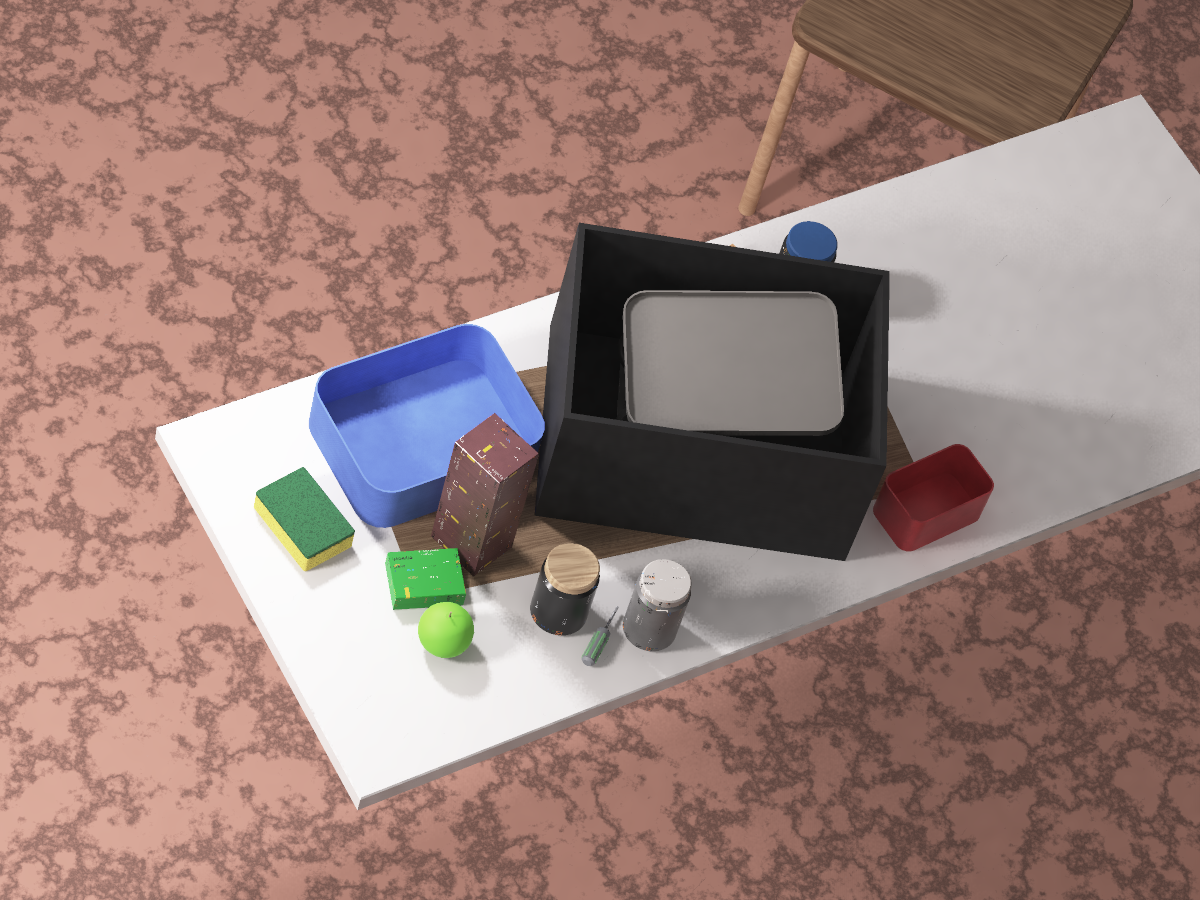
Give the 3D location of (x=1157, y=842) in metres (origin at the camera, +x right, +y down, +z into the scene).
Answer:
(0.837, 0.589, 5.429)

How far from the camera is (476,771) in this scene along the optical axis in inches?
208.32

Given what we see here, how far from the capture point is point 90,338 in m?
5.60

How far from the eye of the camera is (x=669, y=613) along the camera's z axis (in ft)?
14.38

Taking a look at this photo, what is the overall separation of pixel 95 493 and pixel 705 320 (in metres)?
1.29

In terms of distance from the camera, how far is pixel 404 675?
4381mm

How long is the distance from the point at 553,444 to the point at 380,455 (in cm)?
24.6

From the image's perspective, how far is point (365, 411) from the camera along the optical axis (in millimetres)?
4582

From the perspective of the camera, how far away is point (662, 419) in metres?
4.46

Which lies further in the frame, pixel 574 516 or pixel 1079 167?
pixel 1079 167

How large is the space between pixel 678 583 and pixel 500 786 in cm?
99.0

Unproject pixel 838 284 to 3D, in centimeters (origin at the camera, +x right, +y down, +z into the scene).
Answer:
(30.3, -21.0, 459.4)

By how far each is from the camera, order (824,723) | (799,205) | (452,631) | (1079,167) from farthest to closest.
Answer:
1. (799,205)
2. (824,723)
3. (1079,167)
4. (452,631)

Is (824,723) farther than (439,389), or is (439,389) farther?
(824,723)

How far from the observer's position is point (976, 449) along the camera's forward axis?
15.494ft

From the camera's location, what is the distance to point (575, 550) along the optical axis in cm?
439.1

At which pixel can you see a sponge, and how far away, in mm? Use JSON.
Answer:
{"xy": [304, 519], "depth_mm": 4437}

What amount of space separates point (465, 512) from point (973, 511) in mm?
678

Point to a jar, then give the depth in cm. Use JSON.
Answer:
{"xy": [657, 605], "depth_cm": 437.4}
